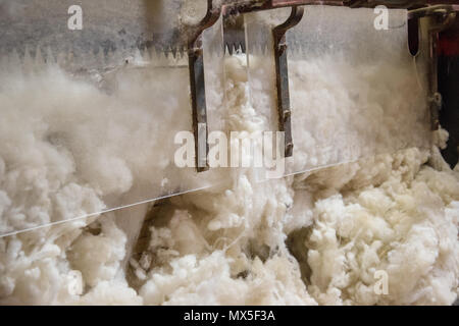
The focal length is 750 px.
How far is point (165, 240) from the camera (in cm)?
174.8
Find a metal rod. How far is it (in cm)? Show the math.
Position in the image: (285, 76)
Edges: (285, 156), (292, 7)
Span in the image = sqrt((292 - 285)**2 + (156 - 7)**2) = 149 px
True span ~ 37.0 cm
Distance = focal length * true span / span in the image = 750 * 37.0 / 149 = 186.2 cm
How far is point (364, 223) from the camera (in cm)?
199.2
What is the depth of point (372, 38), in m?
2.110
